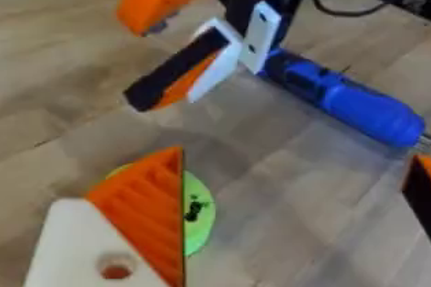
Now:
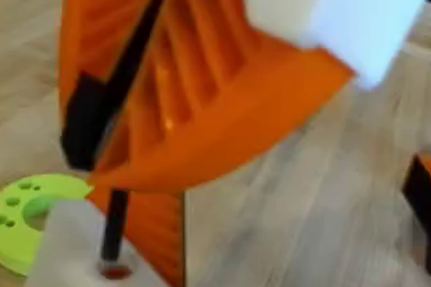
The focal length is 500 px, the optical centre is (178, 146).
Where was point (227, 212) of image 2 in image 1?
[327, 229]
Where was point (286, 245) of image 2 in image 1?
[384, 274]
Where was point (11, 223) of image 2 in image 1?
hidden
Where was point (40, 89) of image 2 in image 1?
hidden
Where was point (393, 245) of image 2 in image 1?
out of view
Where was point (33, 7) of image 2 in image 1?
hidden
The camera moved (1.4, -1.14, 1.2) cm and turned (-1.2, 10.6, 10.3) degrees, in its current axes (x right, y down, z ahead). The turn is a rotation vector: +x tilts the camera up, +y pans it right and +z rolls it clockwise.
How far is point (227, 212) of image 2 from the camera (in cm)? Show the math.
In image 1: (327, 229)
Lens distortion: small
With the camera's turn undone = (327, 229) rotated by (1.2, -10.6, -10.3) degrees = (242, 197)
Shift in x = 242 - 227 = 15 px
Pixels from centre = 242 - 178 = 64 px
Depth = (focal length * move right - pixels from centre * move ahead) / shift = (500 * 1.4 - 64 * 1.2) / 15 = (700 - 76.8) / 15 = 623.2 / 15 = 41.5 cm
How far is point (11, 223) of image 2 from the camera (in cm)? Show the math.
In image 1: hidden, so can't triangulate
Depth ≈ 34.8 cm
